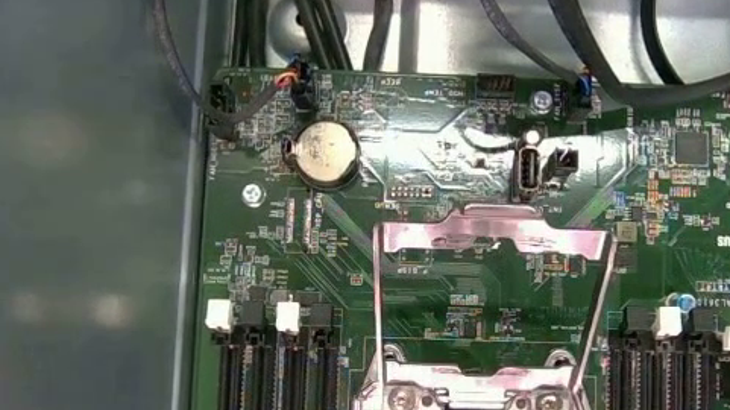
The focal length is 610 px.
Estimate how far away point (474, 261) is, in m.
0.198
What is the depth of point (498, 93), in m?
0.200
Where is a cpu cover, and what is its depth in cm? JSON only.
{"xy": [492, 231], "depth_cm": 14.9}
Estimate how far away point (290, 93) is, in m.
0.191
